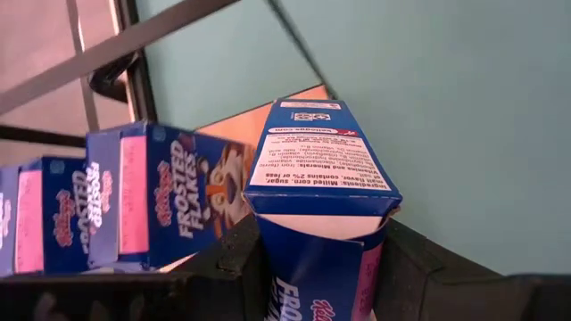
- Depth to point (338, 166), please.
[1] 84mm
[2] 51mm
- [1] 84mm
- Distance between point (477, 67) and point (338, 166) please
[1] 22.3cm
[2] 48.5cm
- [1] 22.3cm
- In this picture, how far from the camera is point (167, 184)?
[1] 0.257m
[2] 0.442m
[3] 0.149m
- [3] 0.149m
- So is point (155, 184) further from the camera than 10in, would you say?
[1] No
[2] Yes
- [1] No
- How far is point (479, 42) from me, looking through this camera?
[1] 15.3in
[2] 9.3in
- [2] 9.3in
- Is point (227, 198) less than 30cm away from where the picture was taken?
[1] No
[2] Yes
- [2] Yes
